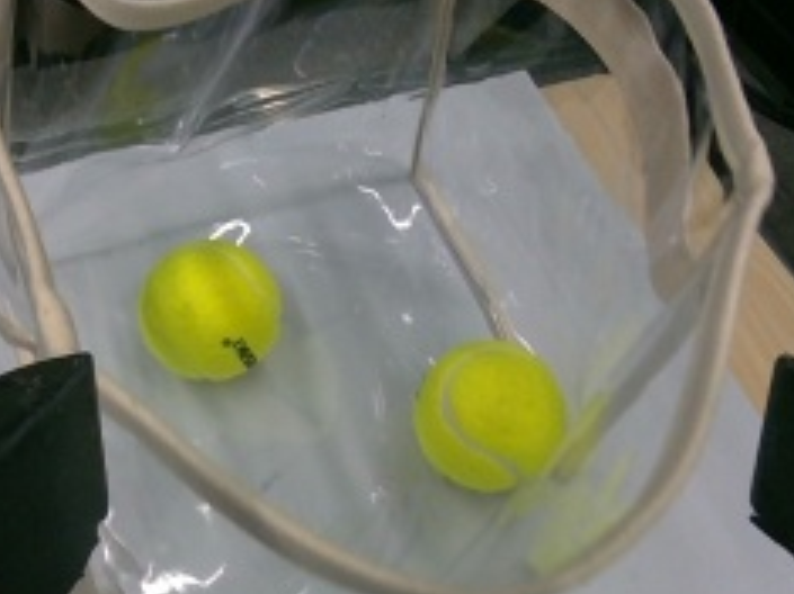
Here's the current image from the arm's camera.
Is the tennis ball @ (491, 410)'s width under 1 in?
No
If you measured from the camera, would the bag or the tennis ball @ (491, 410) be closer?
Going with the tennis ball.
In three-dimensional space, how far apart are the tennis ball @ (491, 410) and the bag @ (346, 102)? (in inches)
About 9.9 in.
